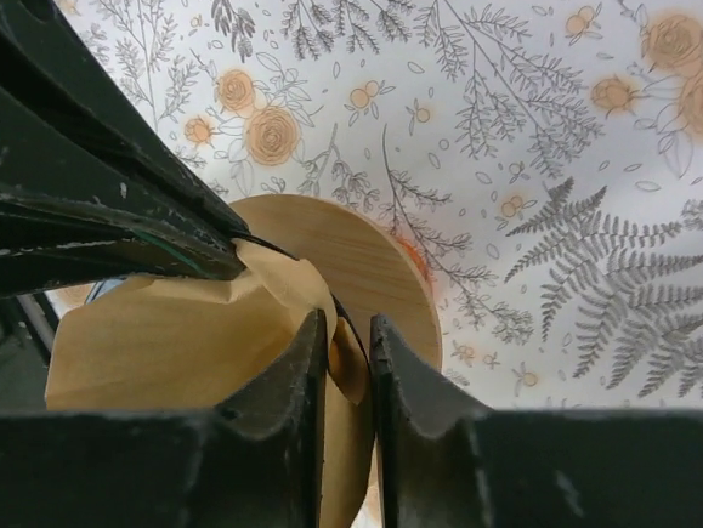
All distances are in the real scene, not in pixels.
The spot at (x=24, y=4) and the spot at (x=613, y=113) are 28 cm apart.
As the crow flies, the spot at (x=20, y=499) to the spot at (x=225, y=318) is 11 cm.
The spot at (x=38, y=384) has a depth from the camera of 39 cm.
